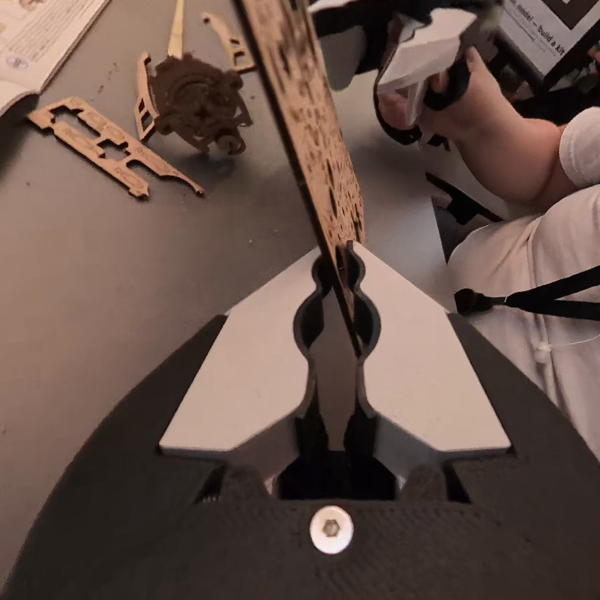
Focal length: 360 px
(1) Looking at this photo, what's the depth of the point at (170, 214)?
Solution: From the viewpoint of this photo, the point at (170, 214) is 20.4 cm away.
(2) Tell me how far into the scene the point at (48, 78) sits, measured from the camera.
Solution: From the viewpoint of this photo, the point at (48, 78) is 20.8 cm away.
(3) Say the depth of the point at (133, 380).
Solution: Measured from the camera, the point at (133, 380) is 16.4 cm away.
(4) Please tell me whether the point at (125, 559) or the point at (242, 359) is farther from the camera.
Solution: Looking at the point at (125, 559) and the point at (242, 359), the one further back is the point at (242, 359).
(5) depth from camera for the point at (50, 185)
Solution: The depth of the point at (50, 185) is 18.5 cm.
